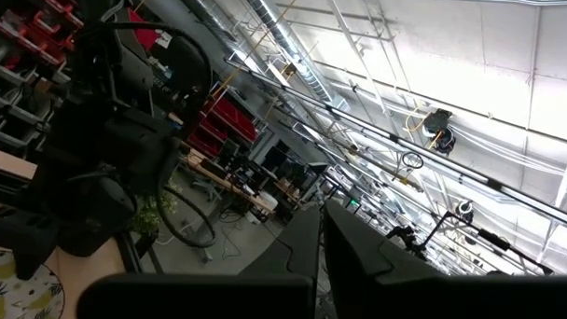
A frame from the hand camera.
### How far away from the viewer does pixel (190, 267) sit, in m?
Looks like 2.49m.

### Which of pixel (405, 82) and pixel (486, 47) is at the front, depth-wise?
Pixel (486, 47) is closest.

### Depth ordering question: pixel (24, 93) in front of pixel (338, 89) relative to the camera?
Yes

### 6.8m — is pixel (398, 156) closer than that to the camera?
Yes

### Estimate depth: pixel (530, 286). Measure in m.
Depth: 0.03m.

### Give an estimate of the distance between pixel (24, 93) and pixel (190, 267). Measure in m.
Close to 1.65m.

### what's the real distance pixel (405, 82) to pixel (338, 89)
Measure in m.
Somewhere around 1.40m.

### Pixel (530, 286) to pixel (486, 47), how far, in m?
My estimate is 3.26m.

